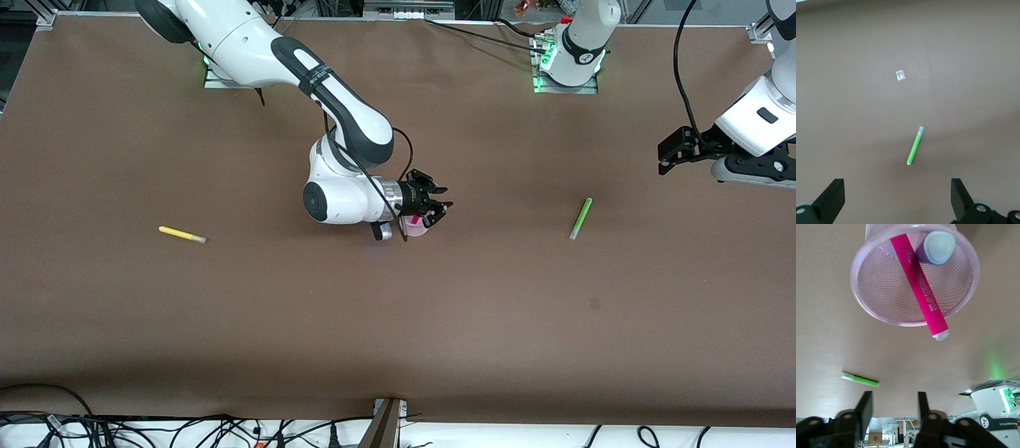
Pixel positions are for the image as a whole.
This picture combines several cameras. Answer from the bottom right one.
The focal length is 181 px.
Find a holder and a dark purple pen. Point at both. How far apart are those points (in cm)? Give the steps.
Holder: at (880, 280), depth ≈ 15.1 cm
Dark purple pen: at (937, 248), depth ≈ 10.8 cm
Gap in the image plane ≈ 4.2 cm
Depth gap = 15.1 - 10.8 = 4.3 cm
Total distance = sqrt(gap in the image plane^2 + depth gap^2) = sqrt(4.2^2 + 4.3^2) = 6.0 cm
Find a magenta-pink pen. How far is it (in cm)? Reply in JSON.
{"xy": [921, 287], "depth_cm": 13.1}
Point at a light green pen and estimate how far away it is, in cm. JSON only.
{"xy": [861, 379], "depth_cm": 53.2}
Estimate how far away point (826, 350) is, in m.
0.392
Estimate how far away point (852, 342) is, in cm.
37.0
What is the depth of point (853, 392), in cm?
65.9
